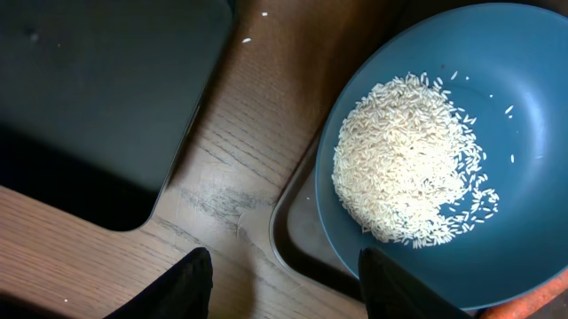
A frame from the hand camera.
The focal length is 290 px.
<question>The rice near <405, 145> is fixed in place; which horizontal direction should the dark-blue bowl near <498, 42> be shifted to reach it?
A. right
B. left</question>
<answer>B</answer>
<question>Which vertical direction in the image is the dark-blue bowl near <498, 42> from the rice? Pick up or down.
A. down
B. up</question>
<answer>B</answer>
